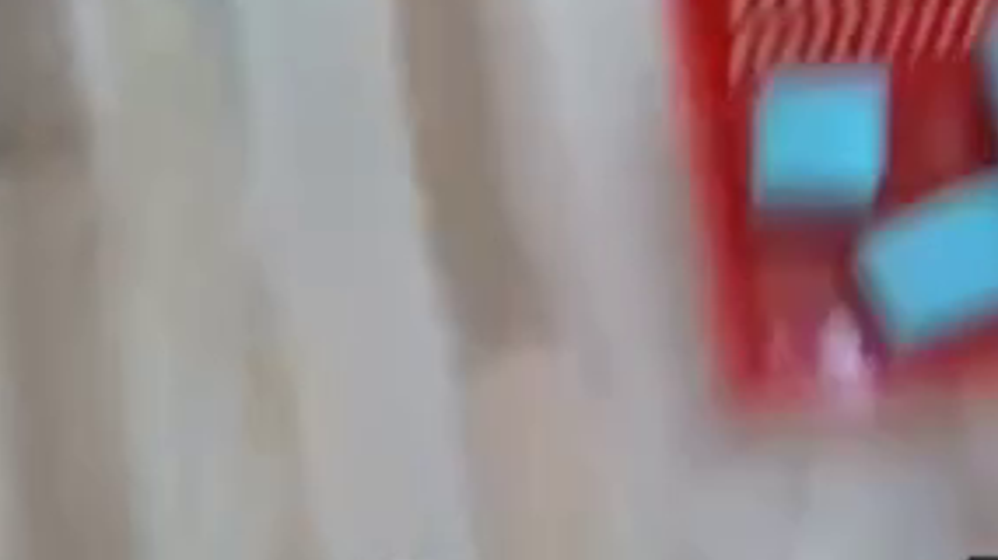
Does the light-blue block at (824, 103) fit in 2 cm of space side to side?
no

